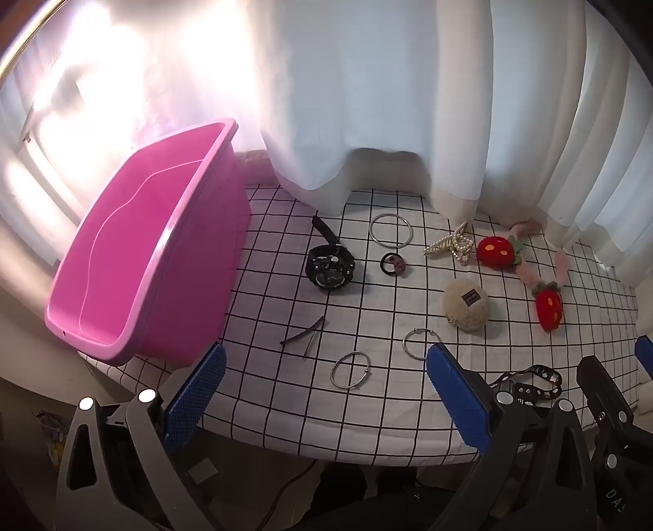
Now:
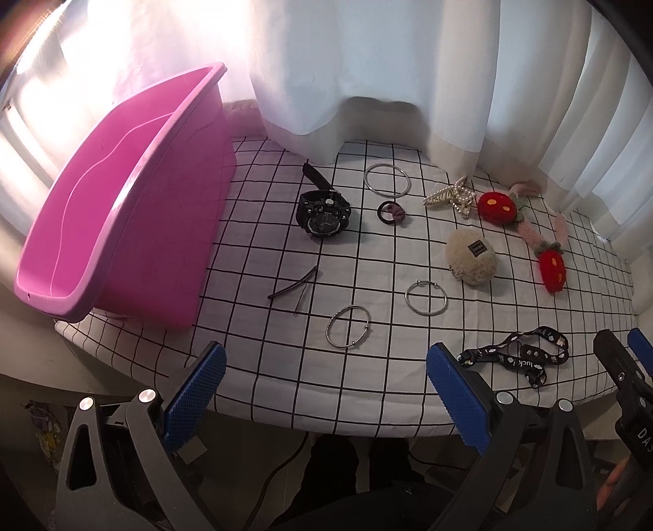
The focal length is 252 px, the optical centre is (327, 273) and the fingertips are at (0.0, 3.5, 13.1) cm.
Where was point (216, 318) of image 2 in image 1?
[234, 359]
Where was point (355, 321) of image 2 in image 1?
[357, 365]
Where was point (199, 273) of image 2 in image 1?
[219, 317]
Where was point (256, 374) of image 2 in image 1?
[268, 409]
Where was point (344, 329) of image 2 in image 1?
[347, 372]
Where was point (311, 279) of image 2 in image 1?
[318, 327]
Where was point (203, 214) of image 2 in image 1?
[222, 262]
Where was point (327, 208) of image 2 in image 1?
[332, 265]
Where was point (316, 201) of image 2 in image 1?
[323, 258]
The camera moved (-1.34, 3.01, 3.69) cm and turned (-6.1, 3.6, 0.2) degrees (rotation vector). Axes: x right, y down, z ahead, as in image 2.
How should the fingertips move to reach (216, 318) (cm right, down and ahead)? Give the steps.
Match in image 1: (234, 359)
Lens distortion: too large to triangulate
Depth by eye ≈ 28.6 cm
Right of the camera ≈ -13.7 cm
Down from the camera ≈ 5.6 cm
Offset = (right, down, depth) - fingertips = (-13.7, 5.6, 28.6) - (0.0, 3.5, 13.1) = (-13.7, 2.1, 15.5) cm
Would the fingertips close on that exact spot? no
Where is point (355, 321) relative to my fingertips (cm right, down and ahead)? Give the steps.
Match in image 1: (357, 365)
Lens distortion: small
With the camera's turn undone = (357, 365) rotated by (6.1, -3.6, -0.2) degrees = (341, 335)
Shift in x = 341 - 355 = -14 px
Pixels from centre = 341 - 327 = 14 px
Depth = (focal length × move right - pixels from centre × move ahead) / shift = (252 × (-1.34) - 14 × 3.69) / (-14) = (-337.68 - 51.66) / (-14) = -389.34 / (-14) = 27.8 cm
Right of the camera = (x - centre x) × depth / focal length = (355 - 327) × 27.8 / 252 = 3.1 cm
Down from the camera = (y - centre y) × depth / focal length = (321 - 273) × 27.8 / 252 = 5.3 cm
Offset = (right, down, depth) - fingertips = (3.1, 5.3, 27.8) - (0.0, 3.5, 13.1) = (3.1, 1.8, 14.7) cm
Would the fingertips close on that exact spot? no
